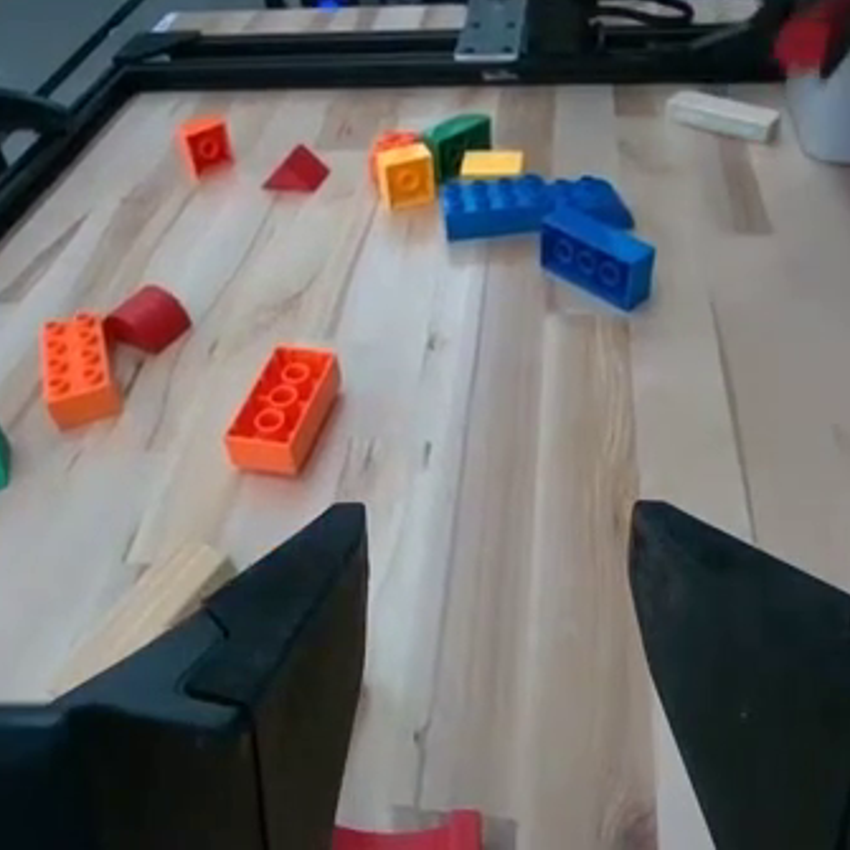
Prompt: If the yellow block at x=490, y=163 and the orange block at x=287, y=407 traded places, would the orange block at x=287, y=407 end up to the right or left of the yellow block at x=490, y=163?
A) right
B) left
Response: A)

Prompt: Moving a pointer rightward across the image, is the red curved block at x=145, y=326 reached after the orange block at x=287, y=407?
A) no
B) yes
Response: A)

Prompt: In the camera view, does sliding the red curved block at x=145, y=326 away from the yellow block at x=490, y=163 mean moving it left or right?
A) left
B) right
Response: A)

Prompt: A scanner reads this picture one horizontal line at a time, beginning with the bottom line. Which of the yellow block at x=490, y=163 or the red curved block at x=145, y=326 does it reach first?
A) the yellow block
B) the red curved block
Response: B)

